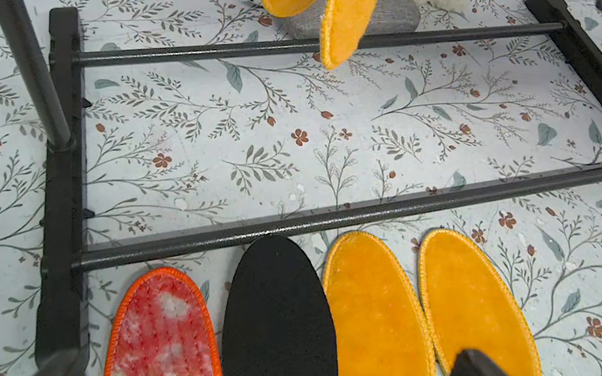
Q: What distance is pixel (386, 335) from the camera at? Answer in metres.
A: 0.326 metres
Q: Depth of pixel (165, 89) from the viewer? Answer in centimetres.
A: 39.9 centimetres
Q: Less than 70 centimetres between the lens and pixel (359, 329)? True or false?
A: true
